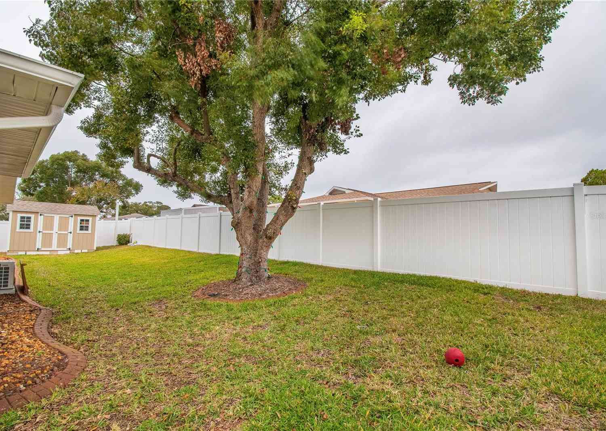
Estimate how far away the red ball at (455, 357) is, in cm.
258.4
